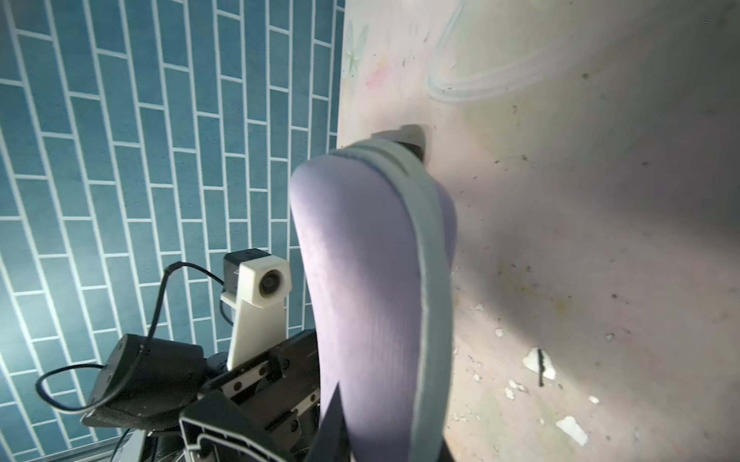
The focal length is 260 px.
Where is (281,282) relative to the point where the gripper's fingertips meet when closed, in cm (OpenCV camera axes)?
(-7.2, -2.0, 10.6)

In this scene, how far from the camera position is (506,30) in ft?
0.60

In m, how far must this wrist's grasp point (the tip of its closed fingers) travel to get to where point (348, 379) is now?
0.03

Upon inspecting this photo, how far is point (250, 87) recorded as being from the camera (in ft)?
1.62

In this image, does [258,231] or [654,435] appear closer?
[654,435]

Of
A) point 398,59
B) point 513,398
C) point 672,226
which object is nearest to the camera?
point 672,226

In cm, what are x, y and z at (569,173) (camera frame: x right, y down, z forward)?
(11.4, -3.6, 15.2)

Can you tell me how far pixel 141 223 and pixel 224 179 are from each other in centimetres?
16.3

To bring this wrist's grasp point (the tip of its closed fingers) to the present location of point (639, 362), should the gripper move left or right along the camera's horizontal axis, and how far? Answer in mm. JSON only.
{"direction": "right", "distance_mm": 129}

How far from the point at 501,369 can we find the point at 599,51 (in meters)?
0.20

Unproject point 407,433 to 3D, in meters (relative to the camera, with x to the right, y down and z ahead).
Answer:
(0.008, 0.042, 0.060)

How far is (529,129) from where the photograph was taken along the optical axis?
0.565 feet

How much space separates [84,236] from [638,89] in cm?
71.9

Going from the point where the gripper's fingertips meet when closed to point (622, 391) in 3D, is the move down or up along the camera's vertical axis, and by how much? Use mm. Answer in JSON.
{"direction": "down", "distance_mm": 22}

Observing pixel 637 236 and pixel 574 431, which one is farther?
pixel 574 431

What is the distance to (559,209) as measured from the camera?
15.7 cm

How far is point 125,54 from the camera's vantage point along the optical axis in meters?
0.41

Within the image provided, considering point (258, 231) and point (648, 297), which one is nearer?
point (648, 297)

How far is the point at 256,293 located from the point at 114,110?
476mm

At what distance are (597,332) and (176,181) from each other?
62.1 centimetres

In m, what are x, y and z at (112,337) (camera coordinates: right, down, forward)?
(-0.524, 0.183, 0.521)

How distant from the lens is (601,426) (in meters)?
0.14

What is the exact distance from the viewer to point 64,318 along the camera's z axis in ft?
1.57

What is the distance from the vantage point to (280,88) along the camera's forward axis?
20.22 inches

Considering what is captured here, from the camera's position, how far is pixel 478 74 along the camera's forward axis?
208 millimetres

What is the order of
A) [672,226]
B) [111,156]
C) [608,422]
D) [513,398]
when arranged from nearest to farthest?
[672,226], [608,422], [513,398], [111,156]

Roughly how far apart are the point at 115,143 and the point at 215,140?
14.7 cm
